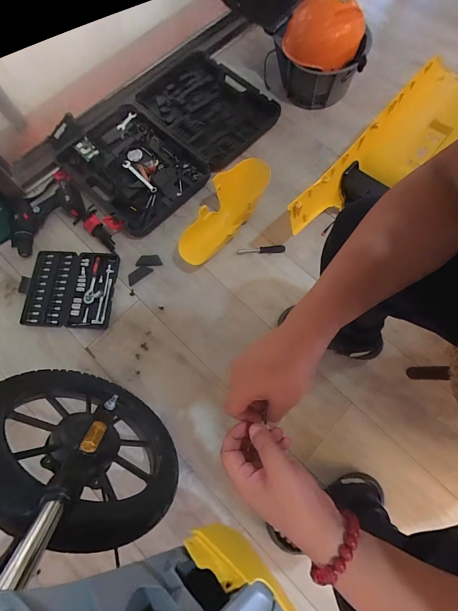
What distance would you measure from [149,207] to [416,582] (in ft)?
3.06

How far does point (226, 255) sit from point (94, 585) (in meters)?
0.74

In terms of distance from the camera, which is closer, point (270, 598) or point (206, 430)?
point (270, 598)

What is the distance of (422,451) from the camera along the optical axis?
73.3 centimetres

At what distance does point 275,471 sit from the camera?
0.27m

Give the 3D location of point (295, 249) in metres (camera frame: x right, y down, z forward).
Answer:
(0.201, -0.169, 0.890)

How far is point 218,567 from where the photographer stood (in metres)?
0.39

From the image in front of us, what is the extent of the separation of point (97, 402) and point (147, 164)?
71.9 centimetres

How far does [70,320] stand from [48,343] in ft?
0.28

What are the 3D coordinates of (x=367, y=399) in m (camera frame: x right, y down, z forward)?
(0.363, 0.246, 0.770)

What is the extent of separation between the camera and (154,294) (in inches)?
33.03

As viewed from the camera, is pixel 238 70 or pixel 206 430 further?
pixel 238 70

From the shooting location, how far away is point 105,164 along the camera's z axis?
0.91 m

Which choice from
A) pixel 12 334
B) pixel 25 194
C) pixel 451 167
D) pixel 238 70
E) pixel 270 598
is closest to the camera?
pixel 451 167

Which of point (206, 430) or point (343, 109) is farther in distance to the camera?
point (343, 109)

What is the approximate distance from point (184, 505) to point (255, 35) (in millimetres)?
1281

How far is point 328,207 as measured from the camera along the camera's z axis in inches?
33.84

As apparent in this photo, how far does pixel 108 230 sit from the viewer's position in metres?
0.87

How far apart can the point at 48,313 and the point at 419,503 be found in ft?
3.46

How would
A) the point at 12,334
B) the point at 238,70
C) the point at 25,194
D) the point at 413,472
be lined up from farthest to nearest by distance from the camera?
the point at 238,70 → the point at 25,194 → the point at 12,334 → the point at 413,472

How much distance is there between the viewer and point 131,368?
783mm

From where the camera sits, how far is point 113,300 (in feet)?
2.72

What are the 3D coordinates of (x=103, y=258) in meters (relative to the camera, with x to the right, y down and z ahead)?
(-0.363, -0.137, 0.850)
